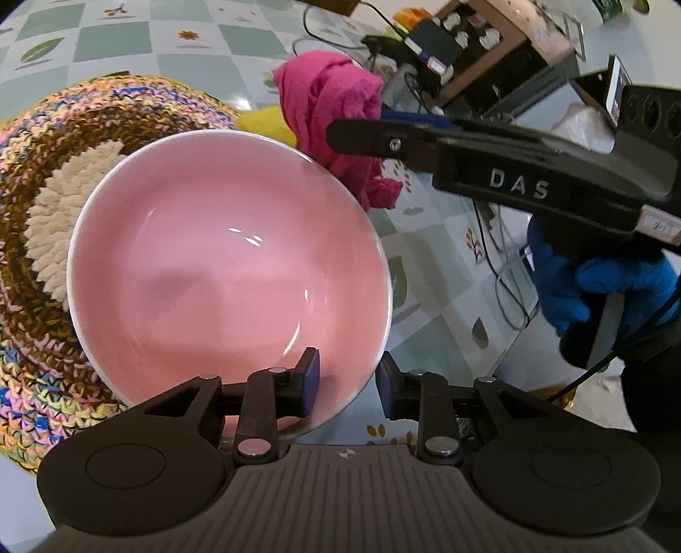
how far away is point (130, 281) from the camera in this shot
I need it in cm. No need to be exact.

14 centimetres.

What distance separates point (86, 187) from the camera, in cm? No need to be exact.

16 centimetres.

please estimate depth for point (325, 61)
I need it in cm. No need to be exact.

13 centimetres.

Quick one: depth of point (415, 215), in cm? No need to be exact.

38 centimetres.

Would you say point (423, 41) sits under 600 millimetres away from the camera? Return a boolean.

True

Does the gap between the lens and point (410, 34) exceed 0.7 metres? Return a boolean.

False

